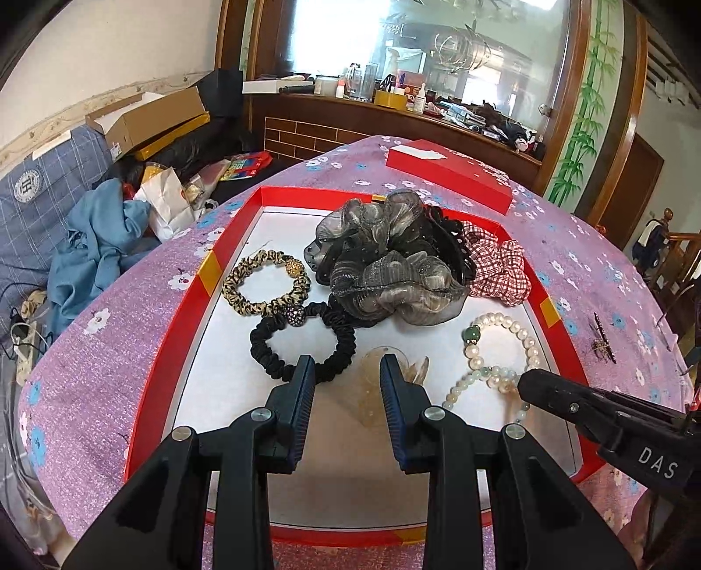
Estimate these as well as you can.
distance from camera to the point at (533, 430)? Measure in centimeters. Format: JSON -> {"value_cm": 13.0}
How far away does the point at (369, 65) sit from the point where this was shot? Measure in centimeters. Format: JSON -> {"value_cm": 67.9}
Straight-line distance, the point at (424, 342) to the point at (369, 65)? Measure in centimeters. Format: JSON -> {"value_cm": 96.0}
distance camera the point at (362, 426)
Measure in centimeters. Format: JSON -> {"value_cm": 12.4}
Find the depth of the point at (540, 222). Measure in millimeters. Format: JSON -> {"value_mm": 430}
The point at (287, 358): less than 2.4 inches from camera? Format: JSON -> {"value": false}
